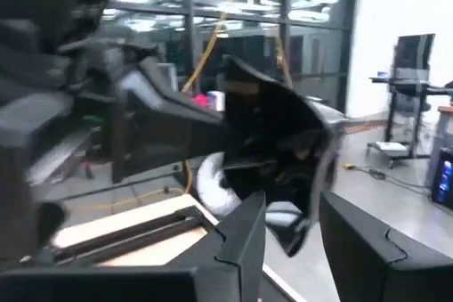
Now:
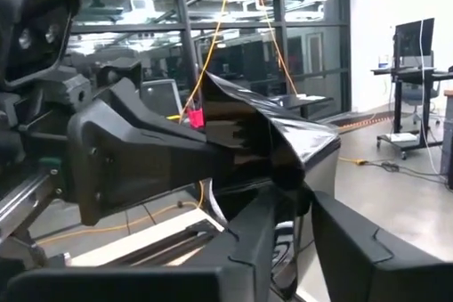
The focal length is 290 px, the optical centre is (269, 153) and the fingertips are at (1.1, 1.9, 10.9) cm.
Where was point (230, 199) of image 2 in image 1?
[239, 174]
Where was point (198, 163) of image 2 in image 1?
[213, 137]
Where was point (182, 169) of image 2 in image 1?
[199, 142]
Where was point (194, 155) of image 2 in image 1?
[211, 130]
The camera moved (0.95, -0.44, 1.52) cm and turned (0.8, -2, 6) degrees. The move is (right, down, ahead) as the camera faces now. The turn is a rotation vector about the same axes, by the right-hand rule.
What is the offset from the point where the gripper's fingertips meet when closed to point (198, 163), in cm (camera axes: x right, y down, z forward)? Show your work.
Same point in image 1: (213, 137)
Lens distortion: small
With the camera's turn undone = (213, 137) rotated by (-0.8, 2, -6) degrees = (222, 147)
Shift in x = 222 - 198 = 24 px
Pixels from centre = 222 - 269 = -47 px
Depth = (focal length * move right - pixels from centre * move ahead) / shift = (290 * 0.95 - (-47) * 1.52) / 24 = (275.5 - (-71.44)) / 24 = 346.94 / 24 = 14.5 cm
Right of the camera = (x - centre x) * depth / focal length = (198 - 269) * 14.5 / 290 = -3.5 cm
Down from the camera = (y - centre y) * depth / focal length = (163 - 153) * 14.5 / 290 = 0.5 cm
Offset = (right, down, depth) - fingertips = (-3.5, 0.5, 14.5) - (1.1, 1.9, 10.9) = (-4.6, -1.4, 3.6) cm
Is that point where the fingertips would close? no
